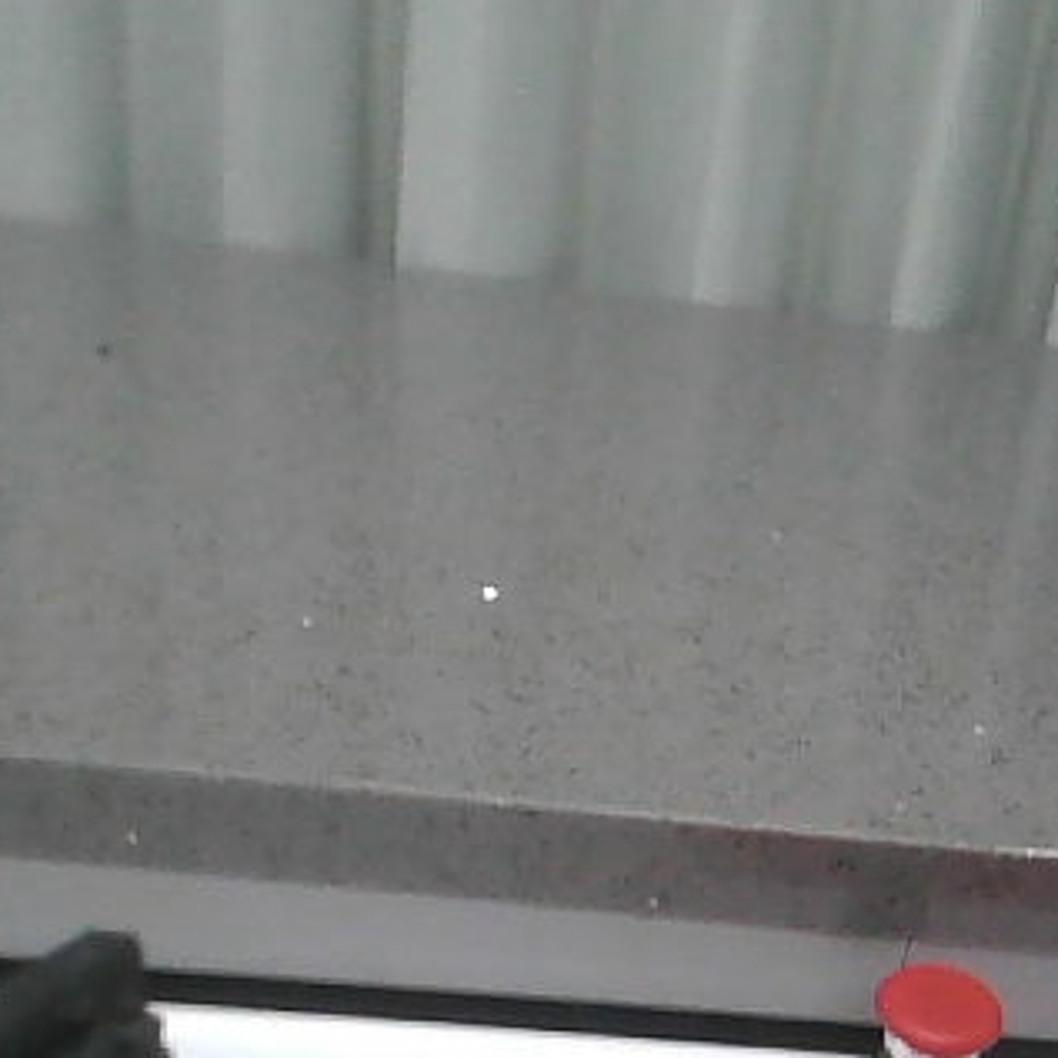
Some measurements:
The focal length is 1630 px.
Width-wise, the red cap at column 939, row 1012 comes in at 1.5 inches.
The depth of the red cap at column 939, row 1012 is 19.4 inches.
